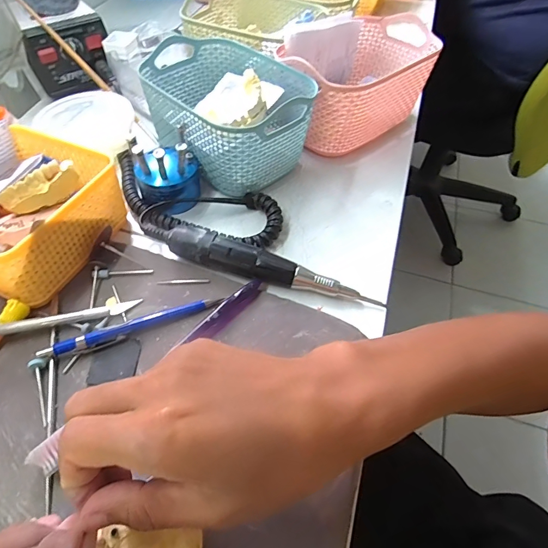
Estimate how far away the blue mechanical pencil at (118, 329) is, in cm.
28.6
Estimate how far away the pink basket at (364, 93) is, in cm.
42.5
